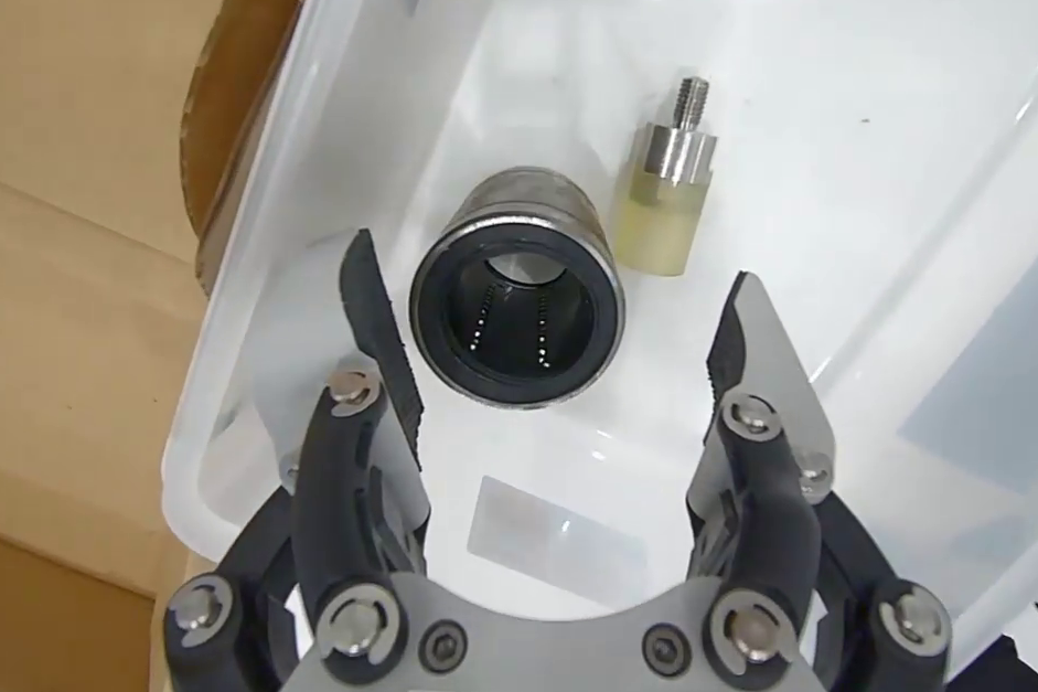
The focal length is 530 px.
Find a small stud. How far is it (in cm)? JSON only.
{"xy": [666, 195], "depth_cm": 16.3}
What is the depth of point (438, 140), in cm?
17.2
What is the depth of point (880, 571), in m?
0.073
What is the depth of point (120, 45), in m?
0.121
